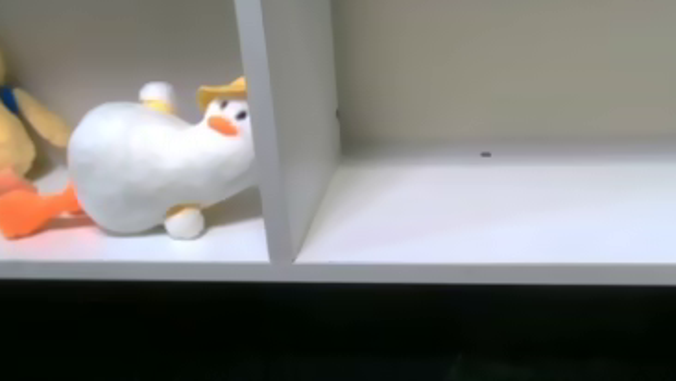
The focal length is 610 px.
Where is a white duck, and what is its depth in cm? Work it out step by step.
Position in the image: (157, 165)
Edge pixels: (118, 104), (126, 232)
Size in the image = √((126 − 118)² + (232 − 104)²) = 128 px
True size ≈ 7.3 cm
Distance = focal length × true size / size in the image = 610 × 7.3 / 128 = 34.8 cm
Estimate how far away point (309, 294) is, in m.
0.454
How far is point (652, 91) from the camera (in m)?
0.426
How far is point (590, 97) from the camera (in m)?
0.433
